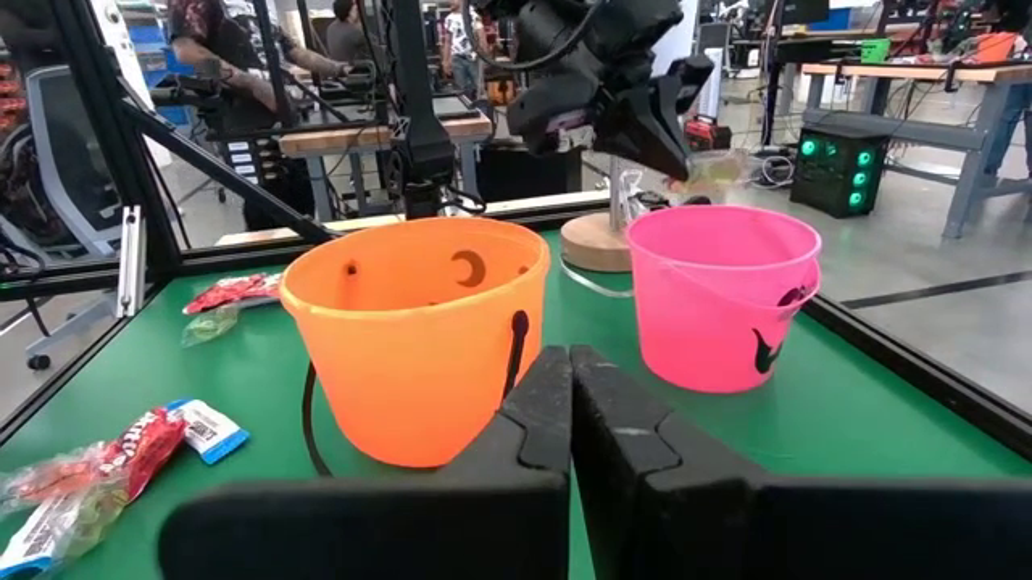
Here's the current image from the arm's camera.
To slide the pink bucket seen at (719, 297) to the horizontal centre of the photo, which way should it move, left or right? Answer: left
If the robot kept only the right half of the image, would the pink bucket seen at (719, 297) still be visible? Answer: yes
